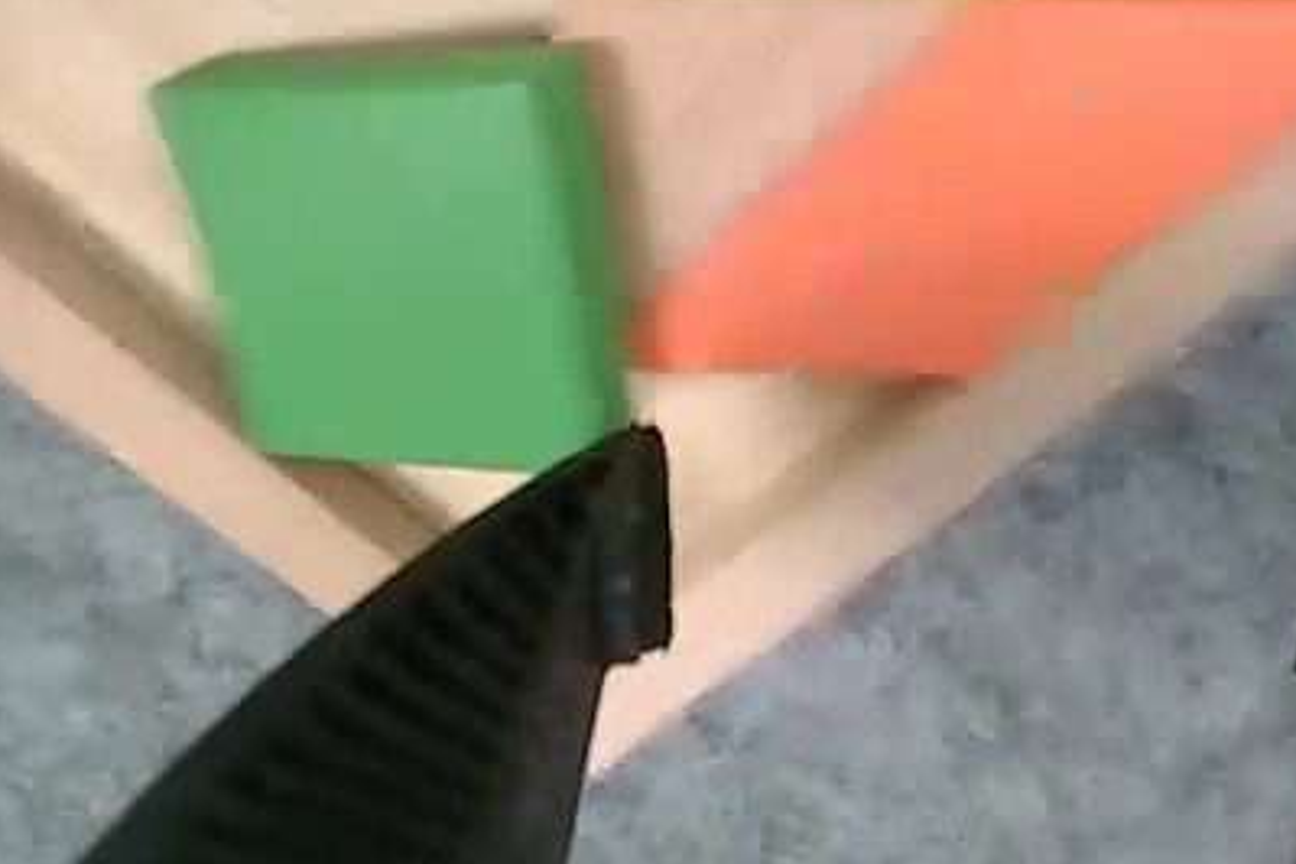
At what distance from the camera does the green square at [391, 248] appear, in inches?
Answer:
It's 5.0 inches away.
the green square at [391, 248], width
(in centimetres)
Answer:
My estimate is 3.5 centimetres.
